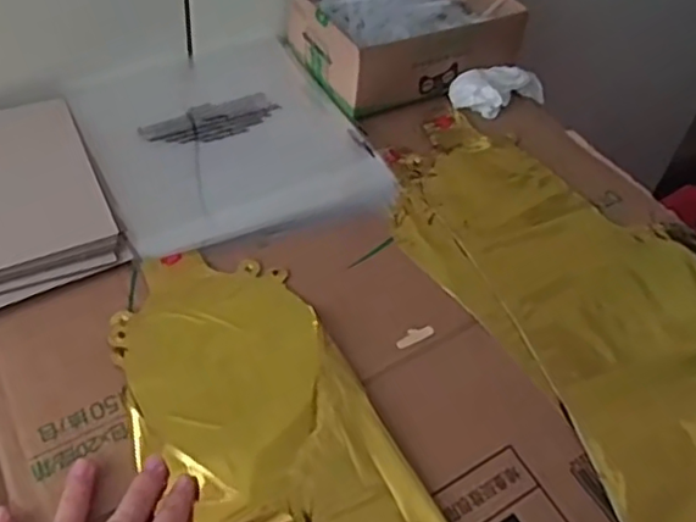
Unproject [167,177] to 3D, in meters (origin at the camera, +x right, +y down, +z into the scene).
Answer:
(-0.186, -0.087, 0.743)

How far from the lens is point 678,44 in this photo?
1083 millimetres

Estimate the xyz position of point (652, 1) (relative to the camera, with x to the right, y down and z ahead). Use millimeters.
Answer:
(437, -372, 1020)

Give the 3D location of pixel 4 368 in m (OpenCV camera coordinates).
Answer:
(-0.209, 0.064, 0.451)

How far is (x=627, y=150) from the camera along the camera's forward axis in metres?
1.216

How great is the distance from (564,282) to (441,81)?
0.223 meters

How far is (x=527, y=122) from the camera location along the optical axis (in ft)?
2.106

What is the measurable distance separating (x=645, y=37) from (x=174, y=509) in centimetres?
96.8

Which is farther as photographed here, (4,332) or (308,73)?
(308,73)

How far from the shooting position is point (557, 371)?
49.6cm

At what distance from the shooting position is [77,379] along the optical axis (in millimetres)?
450

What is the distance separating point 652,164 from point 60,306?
3.506ft

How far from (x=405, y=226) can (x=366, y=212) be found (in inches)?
1.23

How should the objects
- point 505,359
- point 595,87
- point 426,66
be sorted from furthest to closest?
point 595,87 > point 426,66 > point 505,359

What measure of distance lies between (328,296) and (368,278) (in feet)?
0.107

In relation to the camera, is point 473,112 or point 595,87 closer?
point 473,112

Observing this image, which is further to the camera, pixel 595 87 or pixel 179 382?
pixel 595 87

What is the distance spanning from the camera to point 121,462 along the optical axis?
0.422 metres

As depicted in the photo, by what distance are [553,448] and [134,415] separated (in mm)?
246

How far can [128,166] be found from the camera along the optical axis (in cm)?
73.1

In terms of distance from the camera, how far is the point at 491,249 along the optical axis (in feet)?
1.784

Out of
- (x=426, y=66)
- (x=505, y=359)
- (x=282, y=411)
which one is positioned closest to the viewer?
(x=282, y=411)

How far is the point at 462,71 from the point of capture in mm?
646
